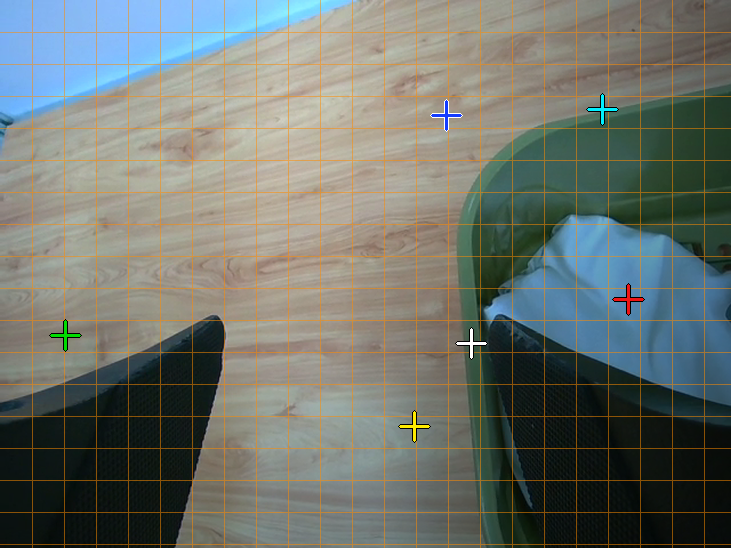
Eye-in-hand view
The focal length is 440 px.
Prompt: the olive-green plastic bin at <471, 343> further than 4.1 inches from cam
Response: yes

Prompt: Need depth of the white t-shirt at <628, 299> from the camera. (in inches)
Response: 11.8 inches

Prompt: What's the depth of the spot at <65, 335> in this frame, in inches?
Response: 23.1 inches

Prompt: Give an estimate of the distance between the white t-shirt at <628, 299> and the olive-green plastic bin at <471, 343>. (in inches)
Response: 5.9 inches

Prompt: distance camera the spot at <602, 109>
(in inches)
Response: 16.1 inches

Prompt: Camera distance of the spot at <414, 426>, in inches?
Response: 15.5 inches

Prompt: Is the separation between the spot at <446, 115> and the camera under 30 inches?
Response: yes

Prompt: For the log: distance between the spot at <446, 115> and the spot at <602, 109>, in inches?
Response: 5.8 inches

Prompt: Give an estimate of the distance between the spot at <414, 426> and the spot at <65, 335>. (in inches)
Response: 19.2 inches

